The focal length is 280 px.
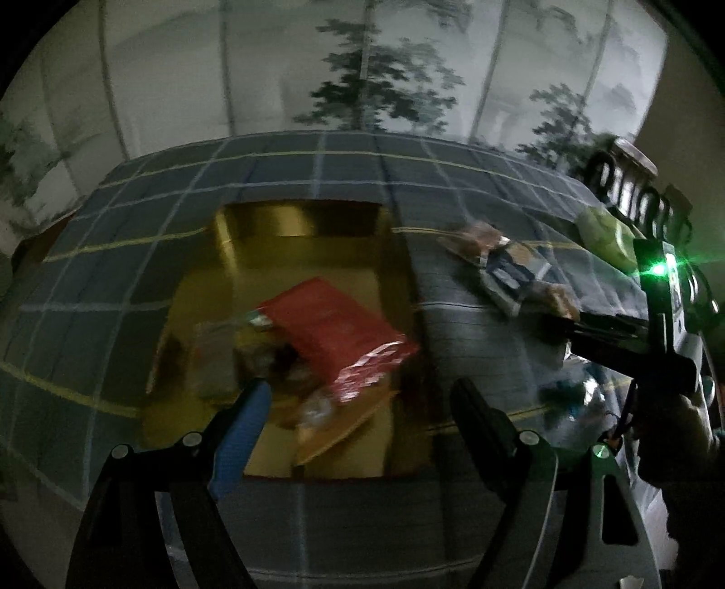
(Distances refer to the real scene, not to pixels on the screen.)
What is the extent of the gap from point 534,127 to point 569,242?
985 millimetres

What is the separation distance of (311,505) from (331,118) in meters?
1.079

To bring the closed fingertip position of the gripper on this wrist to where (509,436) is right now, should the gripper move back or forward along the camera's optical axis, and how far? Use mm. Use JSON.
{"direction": "back", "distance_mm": 60}

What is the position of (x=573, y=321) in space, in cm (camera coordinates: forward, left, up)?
(20.6, -19.9, -1.3)

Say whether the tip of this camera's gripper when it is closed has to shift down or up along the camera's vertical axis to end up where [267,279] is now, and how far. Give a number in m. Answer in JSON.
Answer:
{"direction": "up", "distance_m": 0.062}

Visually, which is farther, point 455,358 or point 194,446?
point 455,358

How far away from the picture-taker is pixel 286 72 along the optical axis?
26.78 inches

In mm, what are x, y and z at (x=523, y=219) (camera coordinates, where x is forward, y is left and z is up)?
(362, -248, 136)

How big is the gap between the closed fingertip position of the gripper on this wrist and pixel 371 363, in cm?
2.9

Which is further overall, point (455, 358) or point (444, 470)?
point (455, 358)

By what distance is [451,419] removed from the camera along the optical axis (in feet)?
0.633

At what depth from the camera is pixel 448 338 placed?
0.770 ft

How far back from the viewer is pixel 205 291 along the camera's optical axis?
227 millimetres

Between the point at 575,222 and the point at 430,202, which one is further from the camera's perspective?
the point at 575,222

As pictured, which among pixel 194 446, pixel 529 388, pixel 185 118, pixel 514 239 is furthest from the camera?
pixel 185 118

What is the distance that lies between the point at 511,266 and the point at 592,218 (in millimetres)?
265

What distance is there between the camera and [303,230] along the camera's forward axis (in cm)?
28.2

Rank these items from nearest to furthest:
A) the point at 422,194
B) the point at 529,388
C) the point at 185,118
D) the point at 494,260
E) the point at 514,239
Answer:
the point at 529,388, the point at 494,260, the point at 514,239, the point at 422,194, the point at 185,118

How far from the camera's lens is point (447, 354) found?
0.225 metres

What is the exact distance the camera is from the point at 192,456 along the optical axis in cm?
6.2

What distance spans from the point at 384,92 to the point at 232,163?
27.69 inches

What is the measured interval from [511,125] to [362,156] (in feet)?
3.153

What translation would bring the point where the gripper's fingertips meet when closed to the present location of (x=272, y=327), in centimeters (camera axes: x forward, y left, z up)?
(6.0, 6.3, 2.1)

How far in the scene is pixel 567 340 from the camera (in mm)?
246

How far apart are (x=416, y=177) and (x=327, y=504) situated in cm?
43.3

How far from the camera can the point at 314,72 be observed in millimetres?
688

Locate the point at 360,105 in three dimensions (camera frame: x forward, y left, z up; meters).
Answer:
(0.808, 0.002, 0.722)
